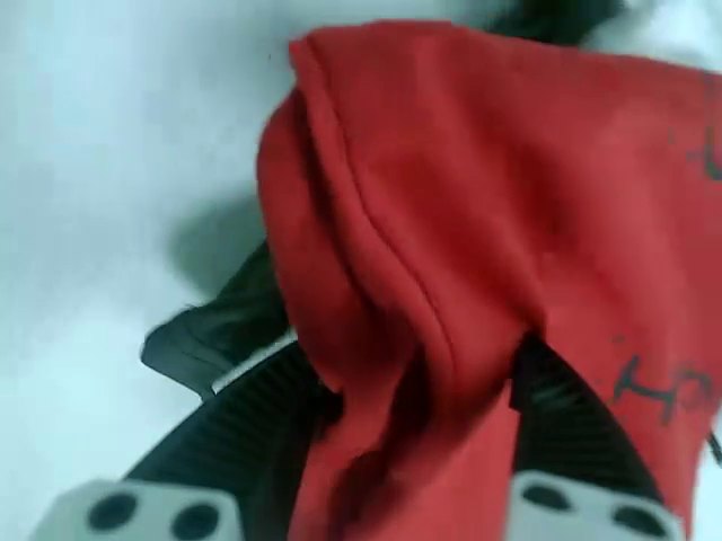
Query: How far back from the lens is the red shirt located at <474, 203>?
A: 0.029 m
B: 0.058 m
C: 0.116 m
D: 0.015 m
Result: C
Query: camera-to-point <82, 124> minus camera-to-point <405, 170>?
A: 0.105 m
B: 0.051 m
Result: B
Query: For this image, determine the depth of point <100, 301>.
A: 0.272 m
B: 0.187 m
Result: B
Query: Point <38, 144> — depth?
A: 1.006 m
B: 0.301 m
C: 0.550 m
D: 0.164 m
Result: D
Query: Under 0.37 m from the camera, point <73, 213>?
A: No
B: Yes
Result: B
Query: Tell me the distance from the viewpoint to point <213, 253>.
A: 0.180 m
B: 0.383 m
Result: A
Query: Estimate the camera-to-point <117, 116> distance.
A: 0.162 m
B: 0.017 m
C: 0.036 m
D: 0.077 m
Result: A
